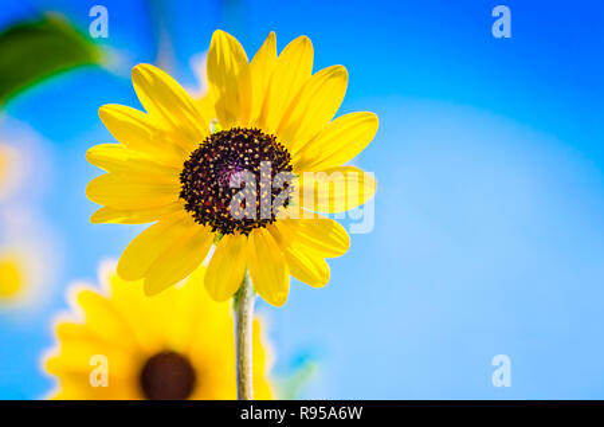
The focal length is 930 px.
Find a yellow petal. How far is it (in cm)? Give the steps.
Location: (286, 81)
Endpoints: (265, 130), (306, 36)
Apparent span = √((306 − 265)² + (130 − 36)²) = 103 px
True span ≈ 2.3 cm
Distance = focal length × true span ÷ apparent span = 930 × 2.3 ÷ 103 = 20.8 cm
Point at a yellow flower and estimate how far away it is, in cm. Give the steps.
Location: (227, 157)
Endpoints: (93, 222), (372, 114)
Apparent span = √((372 − 93)² + (222 − 114)²) = 299 px
True span ≈ 6.9 cm
Distance = focal length × true span ÷ apparent span = 930 × 6.9 ÷ 299 = 21.5 cm
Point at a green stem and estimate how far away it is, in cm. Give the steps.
Location: (244, 337)
Endpoints: (244, 399), (246, 271)
Apparent span = √((246 − 244)² + (399 − 271)²) = 128 px
True span ≈ 2.6 cm
Distance = focal length × true span ÷ apparent span = 930 × 2.6 ÷ 128 = 18.9 cm
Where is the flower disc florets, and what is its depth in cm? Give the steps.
Location: (236, 180)
Endpoints: (188, 211), (286, 149)
Apparent span = √((286 − 188)² + (211 − 149)²) = 116 px
True span ≈ 2.7 cm
Distance = focal length × true span ÷ apparent span = 930 × 2.7 ÷ 116 = 21.6 cm
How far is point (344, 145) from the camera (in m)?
0.210
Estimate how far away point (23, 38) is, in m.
0.241
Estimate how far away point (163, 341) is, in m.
0.267
